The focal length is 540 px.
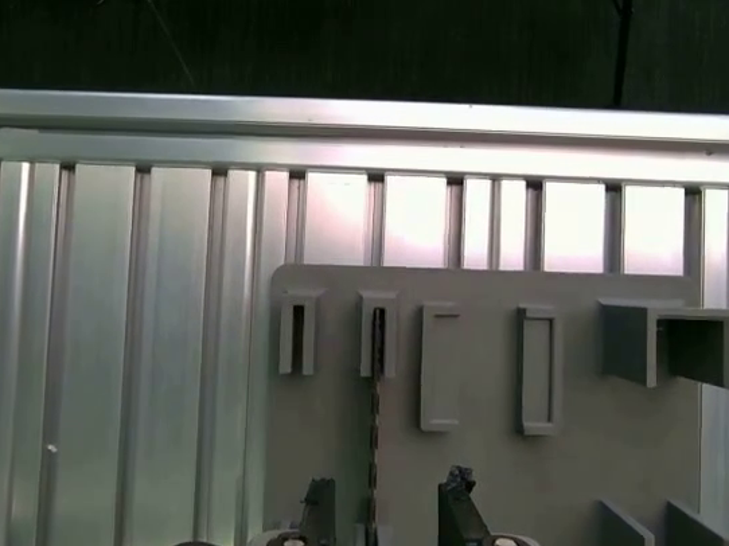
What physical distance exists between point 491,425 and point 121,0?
1.178 m

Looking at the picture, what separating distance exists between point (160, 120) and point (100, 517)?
0.202 metres

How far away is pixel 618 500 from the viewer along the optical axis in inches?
10.38

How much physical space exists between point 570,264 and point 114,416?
0.790ft

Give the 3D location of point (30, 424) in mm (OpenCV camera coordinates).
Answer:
(-168, 76, 260)

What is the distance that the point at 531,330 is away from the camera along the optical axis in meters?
0.256

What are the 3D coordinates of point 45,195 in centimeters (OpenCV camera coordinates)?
(-16.3, -3.9, 26.2)

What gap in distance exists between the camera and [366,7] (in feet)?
3.536

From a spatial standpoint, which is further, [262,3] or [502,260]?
[262,3]

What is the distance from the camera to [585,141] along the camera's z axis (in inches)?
10.76

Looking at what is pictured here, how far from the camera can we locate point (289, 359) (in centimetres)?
23.9

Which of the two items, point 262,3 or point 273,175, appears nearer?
point 273,175

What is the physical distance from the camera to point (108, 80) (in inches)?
41.84

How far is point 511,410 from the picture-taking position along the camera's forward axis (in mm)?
262

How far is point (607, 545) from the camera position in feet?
0.833

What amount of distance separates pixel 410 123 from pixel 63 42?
1106 mm

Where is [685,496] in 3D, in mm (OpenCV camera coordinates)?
(155, 108, 265)

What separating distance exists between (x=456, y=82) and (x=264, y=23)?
0.411 metres

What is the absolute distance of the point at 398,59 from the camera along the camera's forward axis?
1071mm

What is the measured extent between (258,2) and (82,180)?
0.963m
